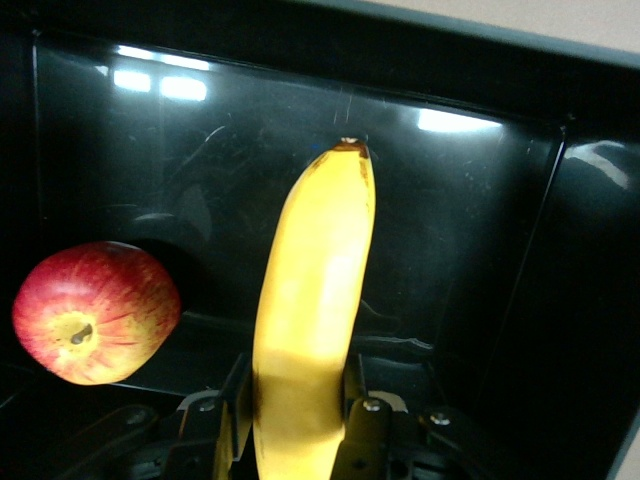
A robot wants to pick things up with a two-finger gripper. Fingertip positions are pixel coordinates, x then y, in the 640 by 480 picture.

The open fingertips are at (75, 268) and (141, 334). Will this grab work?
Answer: No

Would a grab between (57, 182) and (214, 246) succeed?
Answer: No

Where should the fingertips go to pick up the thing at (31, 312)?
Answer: [[46, 239], [166, 359]]

